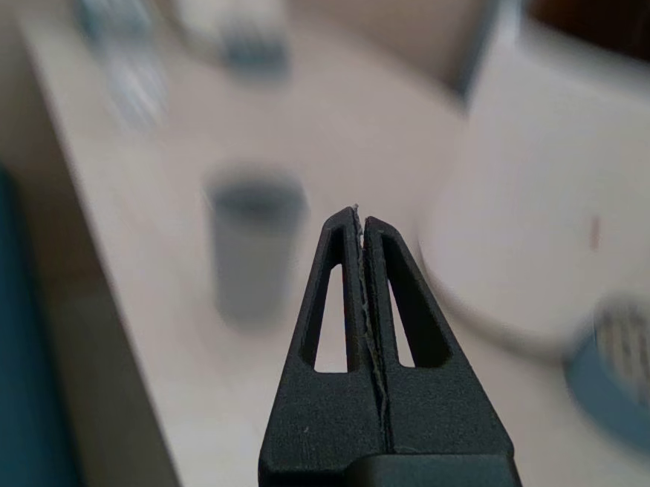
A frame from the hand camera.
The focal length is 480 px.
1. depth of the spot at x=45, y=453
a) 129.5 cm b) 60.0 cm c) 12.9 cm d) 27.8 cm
b
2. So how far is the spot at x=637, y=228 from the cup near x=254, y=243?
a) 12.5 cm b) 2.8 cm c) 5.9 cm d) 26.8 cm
d
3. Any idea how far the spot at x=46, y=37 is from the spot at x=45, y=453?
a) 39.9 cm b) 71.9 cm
b
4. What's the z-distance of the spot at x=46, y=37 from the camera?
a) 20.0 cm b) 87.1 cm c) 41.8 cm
b
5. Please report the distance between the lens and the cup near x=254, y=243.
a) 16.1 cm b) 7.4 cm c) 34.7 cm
c
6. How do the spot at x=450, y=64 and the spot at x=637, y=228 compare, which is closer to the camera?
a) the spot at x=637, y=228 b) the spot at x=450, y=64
a
